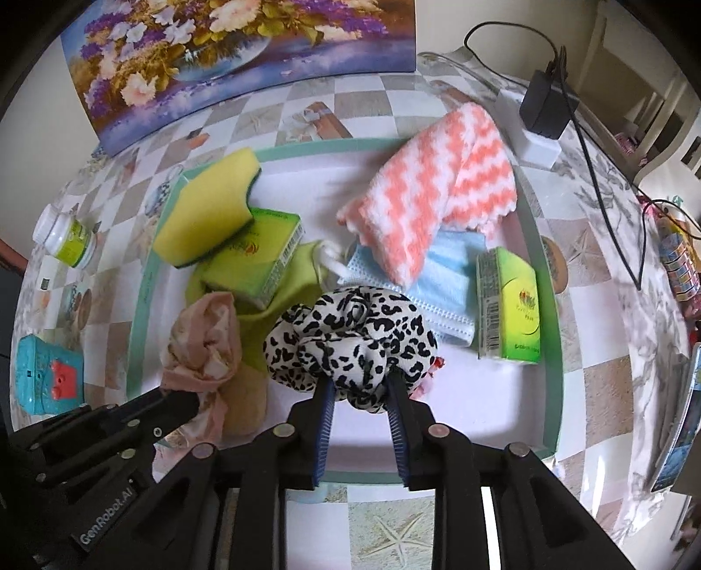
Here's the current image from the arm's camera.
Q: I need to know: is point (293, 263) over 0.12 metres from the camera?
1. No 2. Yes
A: 2
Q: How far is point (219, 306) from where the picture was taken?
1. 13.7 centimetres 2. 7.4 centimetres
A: 1
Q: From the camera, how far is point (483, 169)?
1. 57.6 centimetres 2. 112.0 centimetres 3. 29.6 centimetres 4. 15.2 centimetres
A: 4
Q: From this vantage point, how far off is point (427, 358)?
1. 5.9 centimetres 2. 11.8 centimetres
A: 2
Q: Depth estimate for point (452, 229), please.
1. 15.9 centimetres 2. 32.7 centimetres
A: 1
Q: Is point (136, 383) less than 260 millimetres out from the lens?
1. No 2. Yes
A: 2
